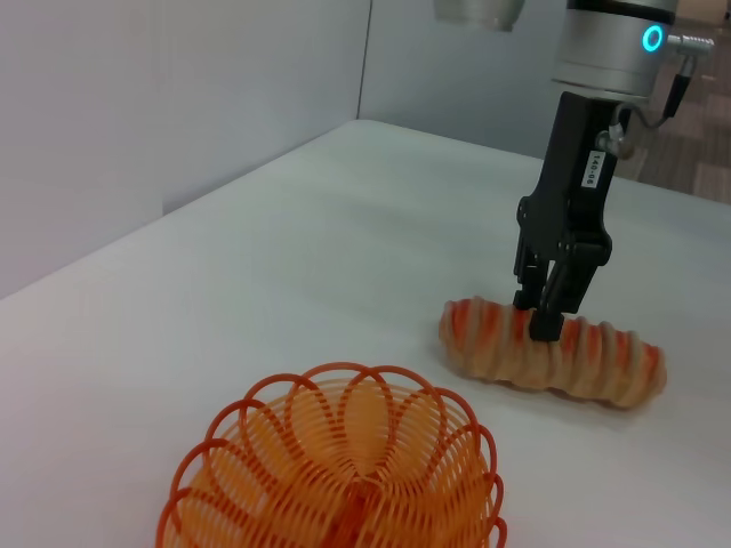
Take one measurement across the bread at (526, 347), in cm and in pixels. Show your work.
Actual span ≈ 13.6 cm
Edge pixels: (438, 330), (666, 376)
Span in pixels = √((666 − 438)² + (376 − 330)²) = 233 px
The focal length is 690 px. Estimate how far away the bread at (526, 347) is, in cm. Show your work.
Depth = focal length × actual span ÷ span in pixels = 690 × 13.6 ÷ 233 = 40.3 cm
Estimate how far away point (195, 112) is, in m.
0.584
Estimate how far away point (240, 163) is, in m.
0.677
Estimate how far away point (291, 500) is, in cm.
32.4
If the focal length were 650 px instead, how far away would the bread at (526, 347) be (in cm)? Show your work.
Depth = focal length × actual span ÷ span in pixels = 650 × 13.6 ÷ 233 = 37.9 cm
